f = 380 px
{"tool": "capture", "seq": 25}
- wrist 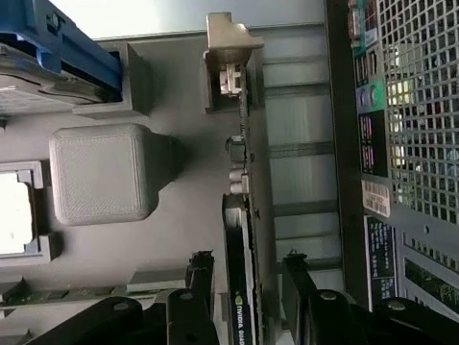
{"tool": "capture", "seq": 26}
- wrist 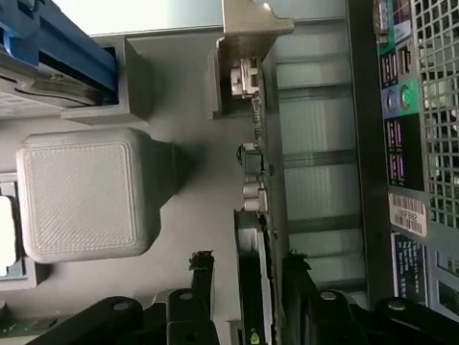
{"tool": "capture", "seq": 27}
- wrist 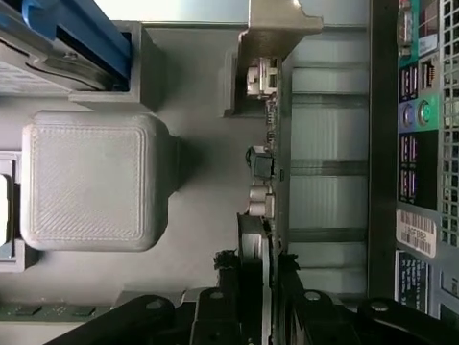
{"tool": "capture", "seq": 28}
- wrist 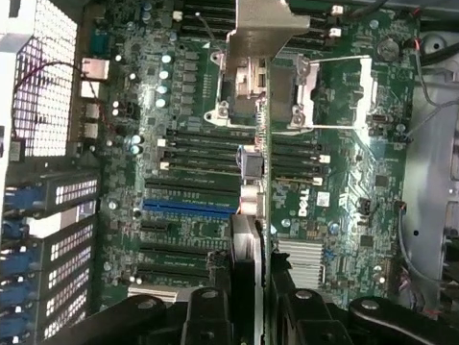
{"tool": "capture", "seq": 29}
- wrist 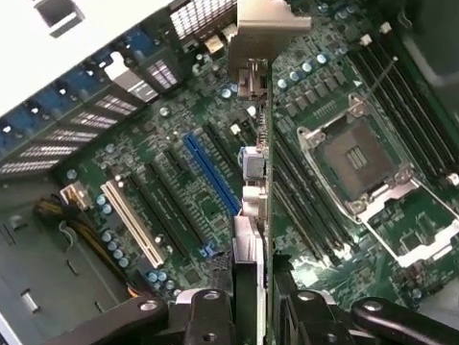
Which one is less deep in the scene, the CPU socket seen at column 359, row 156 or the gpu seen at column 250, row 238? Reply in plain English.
Checking the CPU socket seen at column 359, row 156 against the gpu seen at column 250, row 238, the one with less depth is the gpu.
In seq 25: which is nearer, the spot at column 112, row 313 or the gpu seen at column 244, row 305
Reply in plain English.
In the depth comparison of the spot at column 112, row 313 and the gpu seen at column 244, row 305, the closer one is the spot at column 112, row 313.
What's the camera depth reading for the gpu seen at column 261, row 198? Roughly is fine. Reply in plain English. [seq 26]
The camera sees the gpu seen at column 261, row 198 at a depth of 6 inches.
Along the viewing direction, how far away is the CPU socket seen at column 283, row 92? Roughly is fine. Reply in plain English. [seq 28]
The distance from the camera to the CPU socket seen at column 283, row 92 is 14 inches.
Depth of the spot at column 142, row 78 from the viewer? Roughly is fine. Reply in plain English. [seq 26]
The spot at column 142, row 78 has a depth from the camera of 8 inches.
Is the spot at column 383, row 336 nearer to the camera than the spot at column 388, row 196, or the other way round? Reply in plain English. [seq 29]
Weighing the spot at column 388, row 196 against the spot at column 383, row 336 for camera distance, the nearer is the spot at column 383, row 336.
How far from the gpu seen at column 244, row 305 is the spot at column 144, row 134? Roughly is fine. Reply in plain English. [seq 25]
The distance of the spot at column 144, row 134 from the gpu seen at column 244, row 305 is about 4 inches.
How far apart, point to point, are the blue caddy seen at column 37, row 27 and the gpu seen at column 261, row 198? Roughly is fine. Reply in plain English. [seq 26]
The Euclidean distance from the blue caddy seen at column 37, row 27 to the gpu seen at column 261, row 198 measures 4 inches.
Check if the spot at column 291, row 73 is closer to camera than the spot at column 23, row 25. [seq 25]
no
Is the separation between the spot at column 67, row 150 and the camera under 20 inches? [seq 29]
yes
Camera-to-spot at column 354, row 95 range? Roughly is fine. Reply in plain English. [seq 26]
From where the picture was taken, the spot at column 354, row 95 is about 8 inches away.
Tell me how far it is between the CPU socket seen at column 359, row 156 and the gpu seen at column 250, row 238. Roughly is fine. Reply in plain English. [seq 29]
The distance from the CPU socket seen at column 359, row 156 to the gpu seen at column 250, row 238 is 9 inches.
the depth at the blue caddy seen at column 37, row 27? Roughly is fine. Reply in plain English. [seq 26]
Measured from the camera, the blue caddy seen at column 37, row 27 is 4 inches away.
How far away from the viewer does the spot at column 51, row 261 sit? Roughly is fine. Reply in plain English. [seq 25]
Relative to the camera, the spot at column 51, row 261 sits at a depth of 10 inches.
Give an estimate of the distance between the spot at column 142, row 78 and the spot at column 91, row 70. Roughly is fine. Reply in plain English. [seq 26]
The 3D distance between the spot at column 142, row 78 and the spot at column 91, row 70 comes to 2 inches.
